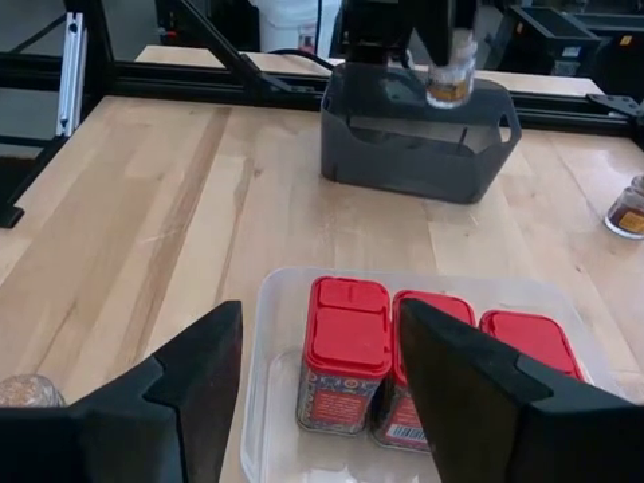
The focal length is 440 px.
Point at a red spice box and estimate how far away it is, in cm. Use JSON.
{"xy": [348, 330], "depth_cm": 24.2}
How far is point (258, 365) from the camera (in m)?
0.32
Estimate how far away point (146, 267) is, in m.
0.39
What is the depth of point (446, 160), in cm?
42.7
